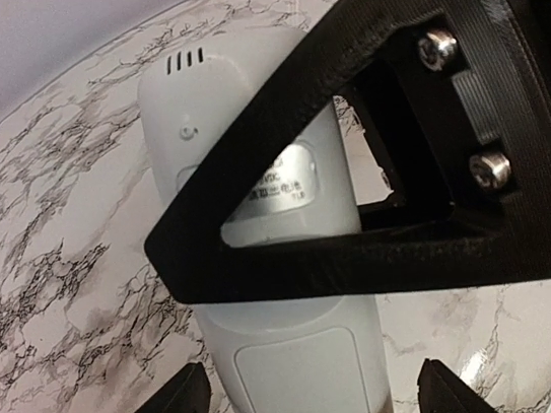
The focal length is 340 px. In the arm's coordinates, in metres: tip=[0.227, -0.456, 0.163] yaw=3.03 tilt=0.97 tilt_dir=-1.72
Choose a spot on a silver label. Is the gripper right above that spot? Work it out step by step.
Silver label: pixel (286, 187)
Going straight down, the gripper lands at: (313, 381)
Error right in the picture ~ -0.008 m
Error up in the picture ~ 0.033 m
Picture right, in the arm's axes = (cos(yaw), sin(yaw)) = (cos(3.03), sin(3.03)) = (-0.994, 0.111)
Picture up, in the arm's axes = (-sin(yaw), cos(yaw)) = (-0.111, -0.994)
Move = error right * picture right + error up * picture up = -0.008 * (-0.994, 0.111) + 0.033 * (-0.111, -0.994) = (0.004, -0.034) m
Goal = tip + move = (0.227, -0.456) + (0.004, -0.034) = (0.231, -0.490) m
Distance to move = sqrt(0.004**2 + (-0.034)**2) = 0.034 m
Lined up (within 0.02 m)? 0.034 >= 0.02, so no
